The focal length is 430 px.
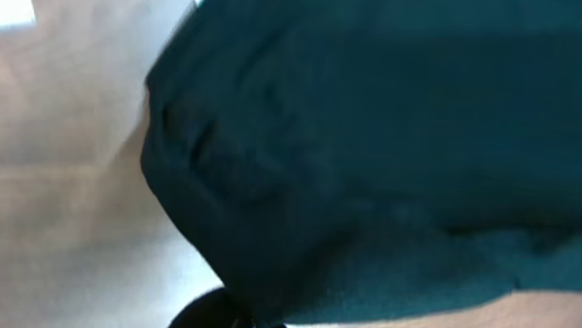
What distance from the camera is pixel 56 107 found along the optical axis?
0.34 meters

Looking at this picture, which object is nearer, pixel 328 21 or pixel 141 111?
pixel 141 111

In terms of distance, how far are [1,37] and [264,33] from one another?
0.683 ft

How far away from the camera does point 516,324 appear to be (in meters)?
0.50

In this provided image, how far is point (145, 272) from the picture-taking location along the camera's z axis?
368 millimetres

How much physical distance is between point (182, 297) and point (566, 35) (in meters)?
0.44

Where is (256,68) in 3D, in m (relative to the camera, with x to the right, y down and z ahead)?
(-0.030, -0.080, 0.365)

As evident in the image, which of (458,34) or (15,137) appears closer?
(15,137)

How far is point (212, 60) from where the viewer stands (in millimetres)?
361

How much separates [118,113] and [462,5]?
32.5 cm

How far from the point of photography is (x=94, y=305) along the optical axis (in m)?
0.36

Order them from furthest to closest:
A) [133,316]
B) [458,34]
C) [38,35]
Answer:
[458,34] > [133,316] > [38,35]

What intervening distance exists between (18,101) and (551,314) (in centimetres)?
60.3

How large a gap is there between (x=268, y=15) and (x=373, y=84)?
109 mm

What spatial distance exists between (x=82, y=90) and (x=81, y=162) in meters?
0.06

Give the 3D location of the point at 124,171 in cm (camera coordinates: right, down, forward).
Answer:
(-14.3, 0.7, 35.5)

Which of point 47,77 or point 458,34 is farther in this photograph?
point 458,34

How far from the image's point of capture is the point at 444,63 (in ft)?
1.30

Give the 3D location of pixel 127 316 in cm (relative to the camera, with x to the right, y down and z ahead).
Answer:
(-14.9, 13.9, 36.7)

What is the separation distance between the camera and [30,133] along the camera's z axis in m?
0.33

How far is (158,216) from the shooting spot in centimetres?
36.7

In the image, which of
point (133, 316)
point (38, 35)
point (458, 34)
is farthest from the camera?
point (458, 34)

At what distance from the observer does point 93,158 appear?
34.7cm
